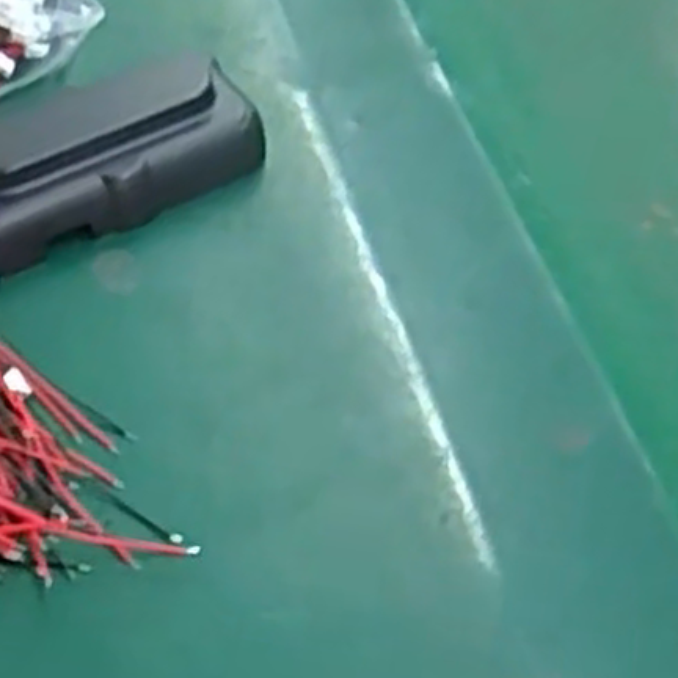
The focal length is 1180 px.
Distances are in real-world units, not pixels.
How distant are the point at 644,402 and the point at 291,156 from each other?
14.3cm

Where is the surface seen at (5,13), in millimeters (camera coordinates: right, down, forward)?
(-119, -116, 416)

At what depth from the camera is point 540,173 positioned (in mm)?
408

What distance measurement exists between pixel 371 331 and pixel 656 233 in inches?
4.28

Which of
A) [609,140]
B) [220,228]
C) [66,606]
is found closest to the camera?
[66,606]

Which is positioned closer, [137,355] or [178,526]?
[178,526]

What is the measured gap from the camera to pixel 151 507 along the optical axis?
0.305 meters

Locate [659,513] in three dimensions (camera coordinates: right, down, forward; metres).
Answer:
(0.084, 0.046, 0.311)

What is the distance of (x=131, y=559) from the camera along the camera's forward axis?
0.966 feet

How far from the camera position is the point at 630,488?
12.33 inches

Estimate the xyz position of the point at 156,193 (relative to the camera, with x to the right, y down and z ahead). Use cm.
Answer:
(-5.8, -4.6, 37.0)

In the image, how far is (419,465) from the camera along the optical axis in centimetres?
31.4

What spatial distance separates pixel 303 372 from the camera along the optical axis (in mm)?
335

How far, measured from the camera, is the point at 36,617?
0.940 ft

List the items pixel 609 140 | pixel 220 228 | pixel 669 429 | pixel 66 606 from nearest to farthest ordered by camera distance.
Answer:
1. pixel 66 606
2. pixel 669 429
3. pixel 220 228
4. pixel 609 140

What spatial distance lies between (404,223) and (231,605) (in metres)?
0.140

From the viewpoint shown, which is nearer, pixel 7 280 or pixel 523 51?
pixel 7 280

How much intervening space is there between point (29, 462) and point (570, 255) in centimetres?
17.8

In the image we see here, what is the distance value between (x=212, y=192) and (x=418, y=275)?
74 millimetres

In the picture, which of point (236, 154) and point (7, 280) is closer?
point (7, 280)

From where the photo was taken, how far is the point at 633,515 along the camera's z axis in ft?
1.012

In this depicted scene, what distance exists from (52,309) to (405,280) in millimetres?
106

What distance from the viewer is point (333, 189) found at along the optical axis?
0.385 meters
